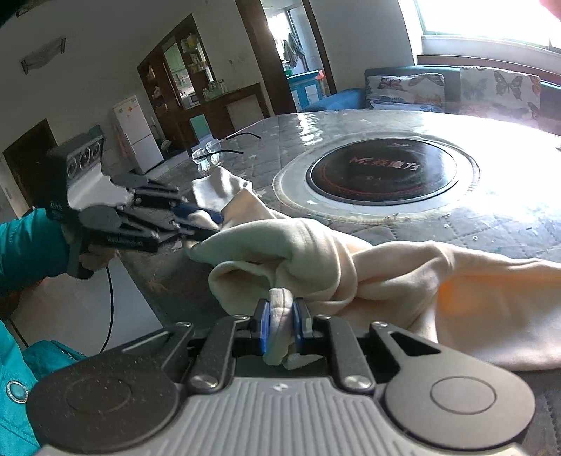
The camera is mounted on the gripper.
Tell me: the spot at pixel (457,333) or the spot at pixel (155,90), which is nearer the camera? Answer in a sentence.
For the spot at pixel (457,333) versus the spot at pixel (155,90), closer to the camera is the spot at pixel (457,333).
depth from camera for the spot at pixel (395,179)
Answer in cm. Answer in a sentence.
The spot at pixel (395,179) lies at roughly 31 centimeters from the camera.
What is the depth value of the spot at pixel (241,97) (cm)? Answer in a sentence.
The scene depth at the spot at pixel (241,97) is 266 centimeters.
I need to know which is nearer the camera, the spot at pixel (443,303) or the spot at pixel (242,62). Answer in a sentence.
For the spot at pixel (443,303) versus the spot at pixel (242,62), closer to the camera is the spot at pixel (443,303).
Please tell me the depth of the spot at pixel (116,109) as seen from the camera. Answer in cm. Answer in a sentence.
Seen from the camera, the spot at pixel (116,109) lies at a depth of 338 centimeters.
